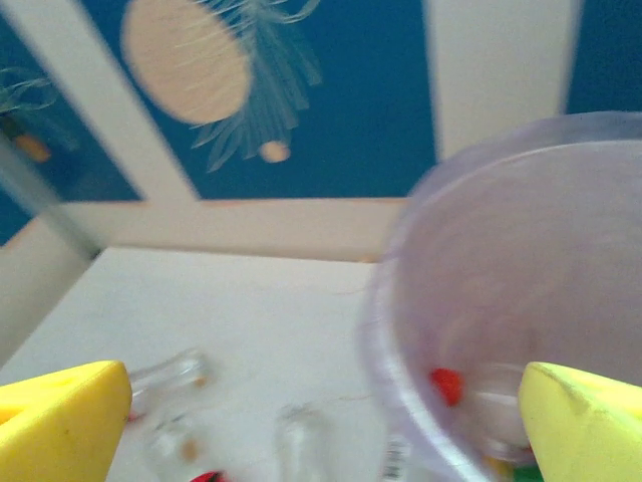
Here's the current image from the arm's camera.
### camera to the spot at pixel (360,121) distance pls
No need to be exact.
It's 48 centimetres away.

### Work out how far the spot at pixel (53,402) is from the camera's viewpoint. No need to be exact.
Its depth is about 7 centimetres.

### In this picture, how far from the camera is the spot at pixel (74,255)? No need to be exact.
The camera is 91 centimetres from the spot at pixel (74,255).

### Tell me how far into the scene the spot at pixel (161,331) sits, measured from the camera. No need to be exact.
Somewhere near 67 centimetres.

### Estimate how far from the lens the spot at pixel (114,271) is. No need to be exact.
Roughly 83 centimetres from the viewpoint.

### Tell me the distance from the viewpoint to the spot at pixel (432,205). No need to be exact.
Maybe 28 centimetres.

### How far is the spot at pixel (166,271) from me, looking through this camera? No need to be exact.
About 78 centimetres from the camera.

